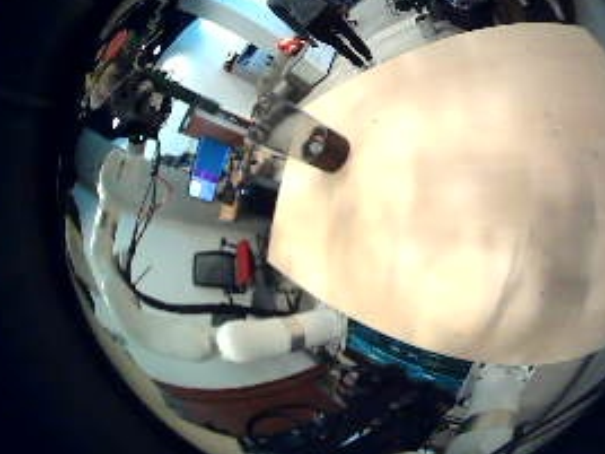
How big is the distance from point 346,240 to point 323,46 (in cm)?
326.5

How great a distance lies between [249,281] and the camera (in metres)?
1.90

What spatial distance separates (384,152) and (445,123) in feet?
0.50

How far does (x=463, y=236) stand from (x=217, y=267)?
2341 millimetres

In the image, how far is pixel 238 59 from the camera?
2.66 m

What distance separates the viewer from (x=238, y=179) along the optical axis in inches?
52.70

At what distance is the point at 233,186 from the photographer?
134.1 cm

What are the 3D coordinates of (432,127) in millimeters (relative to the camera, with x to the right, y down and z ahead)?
(247, -192, 225)

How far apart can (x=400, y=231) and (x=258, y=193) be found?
2.27 metres

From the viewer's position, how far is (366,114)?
380 mm

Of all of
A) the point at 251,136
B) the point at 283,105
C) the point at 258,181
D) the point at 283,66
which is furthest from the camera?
the point at 283,66

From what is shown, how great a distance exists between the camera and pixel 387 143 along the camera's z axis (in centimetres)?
32.0

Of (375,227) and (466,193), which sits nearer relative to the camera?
(466,193)

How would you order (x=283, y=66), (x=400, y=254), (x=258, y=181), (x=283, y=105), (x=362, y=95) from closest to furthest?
(x=400, y=254) < (x=283, y=105) < (x=362, y=95) < (x=258, y=181) < (x=283, y=66)

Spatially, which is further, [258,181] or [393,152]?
[258,181]

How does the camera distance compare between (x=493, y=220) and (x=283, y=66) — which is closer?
(x=493, y=220)

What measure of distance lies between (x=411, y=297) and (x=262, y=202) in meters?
2.30

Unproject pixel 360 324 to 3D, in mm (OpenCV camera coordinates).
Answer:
(128, 259, 408)

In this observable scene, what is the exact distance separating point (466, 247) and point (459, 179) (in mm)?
117

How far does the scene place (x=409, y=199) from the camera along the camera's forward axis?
27.2 cm

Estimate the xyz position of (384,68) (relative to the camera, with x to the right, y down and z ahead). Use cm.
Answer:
(21.6, -48.3, 33.0)

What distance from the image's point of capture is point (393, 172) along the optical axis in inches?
11.96

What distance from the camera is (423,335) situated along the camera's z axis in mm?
234
